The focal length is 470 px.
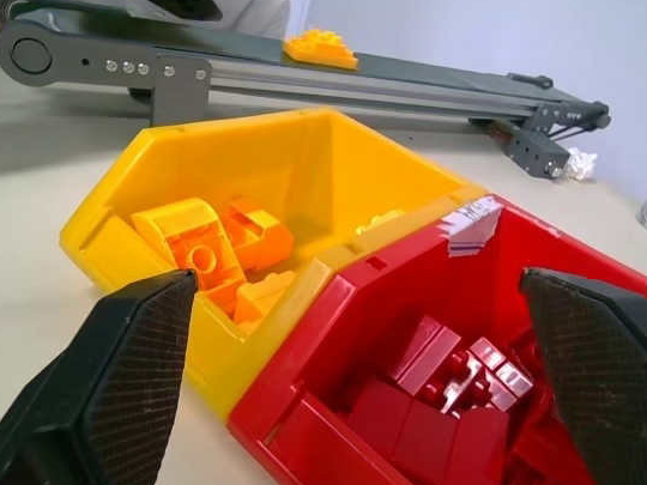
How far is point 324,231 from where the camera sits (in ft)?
1.025

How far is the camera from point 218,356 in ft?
0.528

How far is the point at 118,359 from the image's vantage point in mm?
64

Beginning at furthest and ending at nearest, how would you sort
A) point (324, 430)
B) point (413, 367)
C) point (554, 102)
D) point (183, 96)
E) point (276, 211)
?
point (554, 102)
point (183, 96)
point (276, 211)
point (413, 367)
point (324, 430)

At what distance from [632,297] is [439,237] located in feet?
0.427

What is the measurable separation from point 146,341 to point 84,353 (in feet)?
0.035

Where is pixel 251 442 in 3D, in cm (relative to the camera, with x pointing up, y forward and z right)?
(-6.1, 14.1, -2.2)

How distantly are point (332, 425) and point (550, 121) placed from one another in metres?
0.665

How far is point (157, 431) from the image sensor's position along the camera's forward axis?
0.076 metres

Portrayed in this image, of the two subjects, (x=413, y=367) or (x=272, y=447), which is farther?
(x=413, y=367)

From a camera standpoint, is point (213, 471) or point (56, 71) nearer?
point (213, 471)

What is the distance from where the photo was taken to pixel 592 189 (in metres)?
0.581

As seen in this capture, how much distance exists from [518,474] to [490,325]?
9.0 cm

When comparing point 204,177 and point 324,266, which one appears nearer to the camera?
point 324,266

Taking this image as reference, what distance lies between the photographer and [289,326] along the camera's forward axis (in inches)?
6.05

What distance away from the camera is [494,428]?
187mm

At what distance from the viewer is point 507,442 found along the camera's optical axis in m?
0.190

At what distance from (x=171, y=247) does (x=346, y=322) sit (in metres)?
0.086

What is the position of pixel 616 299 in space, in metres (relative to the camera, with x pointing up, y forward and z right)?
(-0.009, 0.076, 0.047)

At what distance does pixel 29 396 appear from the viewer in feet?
0.192

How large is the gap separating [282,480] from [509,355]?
142 mm

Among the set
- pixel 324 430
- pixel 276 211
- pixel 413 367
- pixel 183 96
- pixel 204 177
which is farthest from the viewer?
pixel 183 96

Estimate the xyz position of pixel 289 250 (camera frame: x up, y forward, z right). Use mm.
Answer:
(-5, 277, -20)
